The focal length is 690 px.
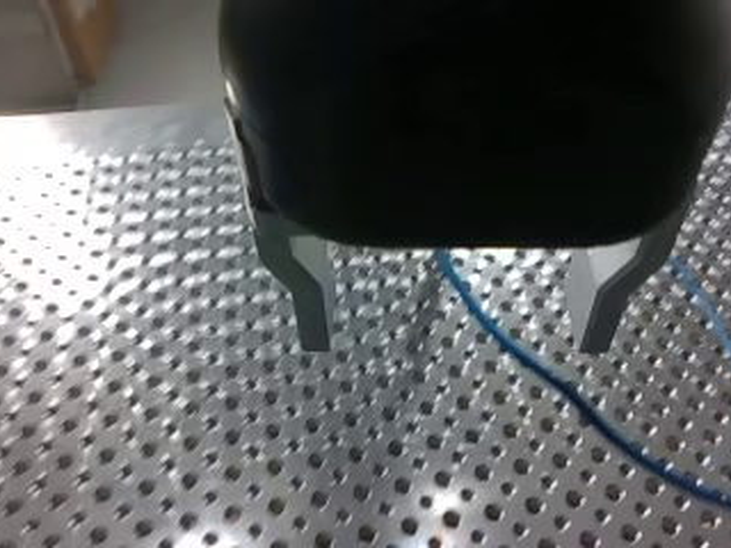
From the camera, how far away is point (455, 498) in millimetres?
328

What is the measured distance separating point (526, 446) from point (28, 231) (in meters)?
0.336

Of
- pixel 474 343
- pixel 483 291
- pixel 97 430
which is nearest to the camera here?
pixel 97 430

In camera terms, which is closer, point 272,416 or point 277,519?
point 277,519

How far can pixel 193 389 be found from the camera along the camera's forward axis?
0.374 meters

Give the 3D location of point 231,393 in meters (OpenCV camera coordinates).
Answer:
(-0.071, 0.064, 0.371)

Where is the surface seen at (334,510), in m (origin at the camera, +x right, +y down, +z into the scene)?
(-0.015, 0.112, 0.326)

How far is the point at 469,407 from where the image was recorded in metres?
0.364

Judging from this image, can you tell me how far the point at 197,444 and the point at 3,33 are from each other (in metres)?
1.674

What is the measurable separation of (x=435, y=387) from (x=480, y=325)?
45mm

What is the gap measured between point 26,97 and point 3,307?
4.385ft

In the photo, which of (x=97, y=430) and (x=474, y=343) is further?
(x=474, y=343)

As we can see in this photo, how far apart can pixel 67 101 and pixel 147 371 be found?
1.379 m

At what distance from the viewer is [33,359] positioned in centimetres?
39.0

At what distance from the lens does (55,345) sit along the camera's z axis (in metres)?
0.396

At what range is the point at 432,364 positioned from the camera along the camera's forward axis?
1.249ft

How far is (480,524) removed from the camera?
0.319 m

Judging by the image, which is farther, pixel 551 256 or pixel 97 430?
pixel 551 256

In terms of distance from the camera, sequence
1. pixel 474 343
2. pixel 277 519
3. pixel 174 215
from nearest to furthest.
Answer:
pixel 277 519
pixel 474 343
pixel 174 215

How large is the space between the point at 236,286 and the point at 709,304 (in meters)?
0.283

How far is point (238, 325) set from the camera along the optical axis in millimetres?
403

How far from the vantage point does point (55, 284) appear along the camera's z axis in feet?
1.408

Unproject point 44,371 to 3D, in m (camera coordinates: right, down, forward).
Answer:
(-0.175, 0.053, 0.390)
